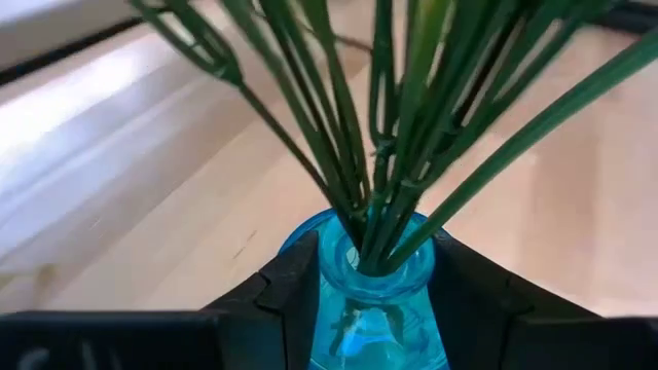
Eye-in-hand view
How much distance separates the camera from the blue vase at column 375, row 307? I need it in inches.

About 3.5 inches.

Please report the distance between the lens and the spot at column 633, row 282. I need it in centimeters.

Depth: 20.9 centimeters.

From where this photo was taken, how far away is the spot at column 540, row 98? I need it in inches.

Roughly 13.2 inches from the viewpoint.

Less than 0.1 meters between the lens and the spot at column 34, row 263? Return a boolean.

False

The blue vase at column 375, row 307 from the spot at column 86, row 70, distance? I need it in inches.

Estimated: 15.8 inches.

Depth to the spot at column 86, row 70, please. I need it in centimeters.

Roughly 34.3 centimeters from the viewpoint.

